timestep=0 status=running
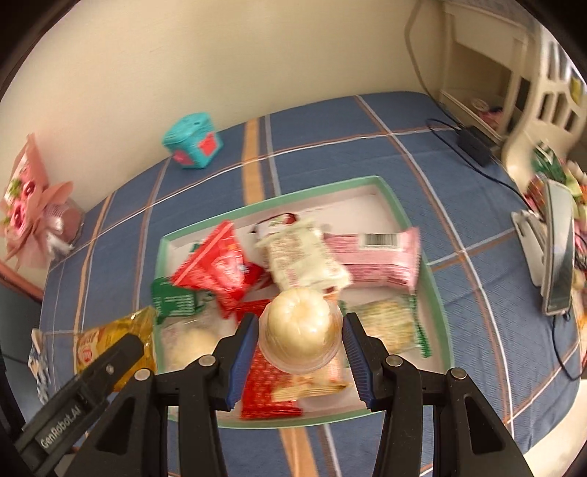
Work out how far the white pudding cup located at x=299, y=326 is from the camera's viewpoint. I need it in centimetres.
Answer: about 10.1 centimetres
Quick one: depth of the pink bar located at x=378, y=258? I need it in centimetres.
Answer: about 18.6 centimetres
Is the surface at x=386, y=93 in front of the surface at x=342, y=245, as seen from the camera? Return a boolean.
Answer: false
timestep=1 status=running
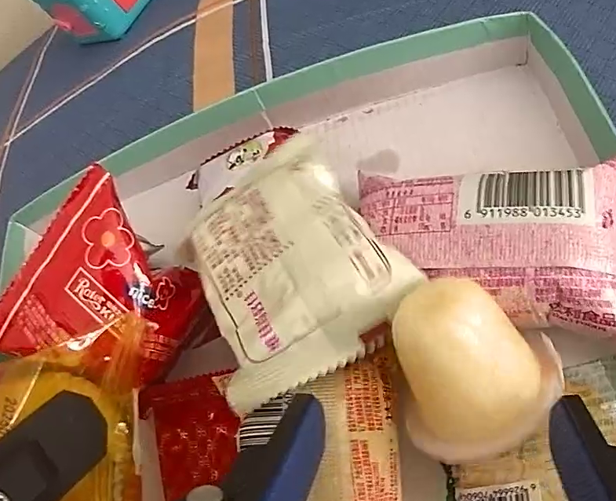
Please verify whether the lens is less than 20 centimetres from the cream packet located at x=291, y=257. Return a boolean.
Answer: true
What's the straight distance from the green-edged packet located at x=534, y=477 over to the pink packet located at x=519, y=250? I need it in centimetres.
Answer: about 6.5 centimetres
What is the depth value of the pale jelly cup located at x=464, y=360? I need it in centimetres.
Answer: about 11.1 centimetres
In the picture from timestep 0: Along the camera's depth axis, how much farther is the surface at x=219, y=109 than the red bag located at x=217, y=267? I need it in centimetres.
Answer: about 20.6 centimetres
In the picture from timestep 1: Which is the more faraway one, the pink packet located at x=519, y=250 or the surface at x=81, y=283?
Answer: the surface at x=81, y=283
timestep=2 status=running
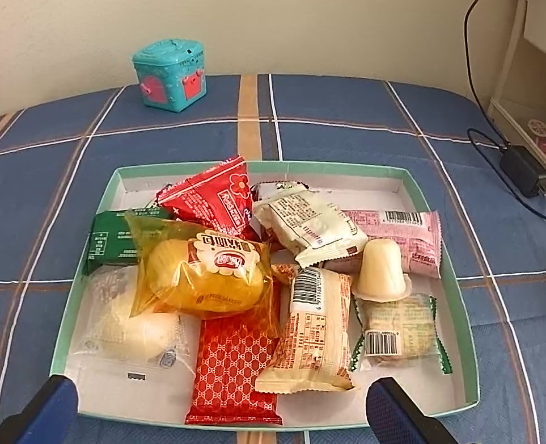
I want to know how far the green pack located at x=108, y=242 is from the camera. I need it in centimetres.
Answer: about 23.8 centimetres
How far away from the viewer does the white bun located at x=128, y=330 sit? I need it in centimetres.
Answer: about 18.9 centimetres
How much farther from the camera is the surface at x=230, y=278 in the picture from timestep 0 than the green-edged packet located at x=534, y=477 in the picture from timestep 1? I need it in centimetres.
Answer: 7.6 centimetres
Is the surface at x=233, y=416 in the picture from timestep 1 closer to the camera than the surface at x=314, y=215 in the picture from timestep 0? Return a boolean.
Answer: true
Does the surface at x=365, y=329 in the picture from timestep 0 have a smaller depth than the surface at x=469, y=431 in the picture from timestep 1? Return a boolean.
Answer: false
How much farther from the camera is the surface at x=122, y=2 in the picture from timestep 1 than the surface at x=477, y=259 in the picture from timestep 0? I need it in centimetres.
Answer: 11.6 centimetres
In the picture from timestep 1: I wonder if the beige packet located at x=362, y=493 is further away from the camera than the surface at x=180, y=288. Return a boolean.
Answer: false
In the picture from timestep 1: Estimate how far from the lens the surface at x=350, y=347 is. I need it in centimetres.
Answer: about 12.7 centimetres
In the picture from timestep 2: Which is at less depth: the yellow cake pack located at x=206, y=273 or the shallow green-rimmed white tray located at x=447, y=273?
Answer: the yellow cake pack
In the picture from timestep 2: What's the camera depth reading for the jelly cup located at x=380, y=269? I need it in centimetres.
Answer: about 24.0 centimetres
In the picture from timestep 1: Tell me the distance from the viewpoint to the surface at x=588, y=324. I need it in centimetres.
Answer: about 11.7 centimetres
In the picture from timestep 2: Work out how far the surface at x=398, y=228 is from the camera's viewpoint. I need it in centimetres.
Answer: about 26.4 centimetres
